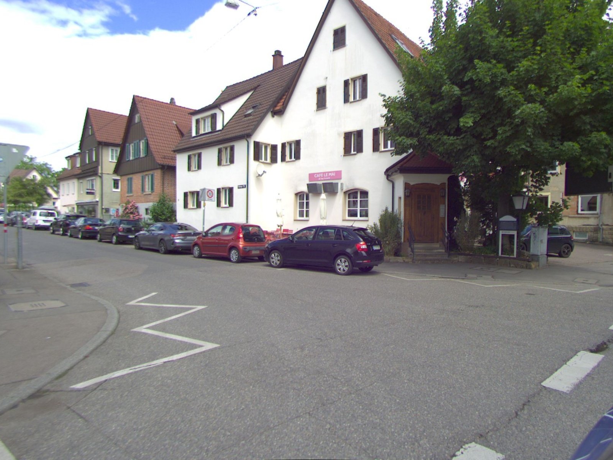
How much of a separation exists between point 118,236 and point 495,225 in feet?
62.1

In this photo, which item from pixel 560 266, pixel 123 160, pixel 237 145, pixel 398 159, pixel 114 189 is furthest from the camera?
pixel 114 189

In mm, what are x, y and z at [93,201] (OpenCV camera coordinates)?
(-21465, -2768, 38559)

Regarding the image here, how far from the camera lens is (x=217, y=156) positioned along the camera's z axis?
23.2 metres

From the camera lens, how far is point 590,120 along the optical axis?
32.0 ft

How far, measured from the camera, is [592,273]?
11.6m

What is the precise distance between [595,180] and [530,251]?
3.02 metres

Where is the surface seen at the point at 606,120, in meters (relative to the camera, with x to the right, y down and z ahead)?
(7.83, -2.75, 9.80)

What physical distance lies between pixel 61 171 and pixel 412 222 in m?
48.4

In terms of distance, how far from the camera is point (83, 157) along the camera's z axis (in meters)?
40.8

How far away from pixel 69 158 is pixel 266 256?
145 ft

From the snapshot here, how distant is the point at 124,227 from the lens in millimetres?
21343

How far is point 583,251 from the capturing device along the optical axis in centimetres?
1966

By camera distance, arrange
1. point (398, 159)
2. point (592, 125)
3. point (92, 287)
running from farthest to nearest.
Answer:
point (398, 159)
point (592, 125)
point (92, 287)

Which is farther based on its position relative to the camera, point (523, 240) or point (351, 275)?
point (523, 240)

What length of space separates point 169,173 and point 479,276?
963 inches

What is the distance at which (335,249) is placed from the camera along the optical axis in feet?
37.6

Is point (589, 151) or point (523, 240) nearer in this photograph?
point (589, 151)

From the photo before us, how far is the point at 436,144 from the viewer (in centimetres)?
1137

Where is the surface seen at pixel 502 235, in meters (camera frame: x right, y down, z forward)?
(7.27, 0.21, 14.04)

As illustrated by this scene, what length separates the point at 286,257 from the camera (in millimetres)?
12516

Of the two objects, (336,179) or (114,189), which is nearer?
(336,179)

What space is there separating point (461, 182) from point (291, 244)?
8.49m
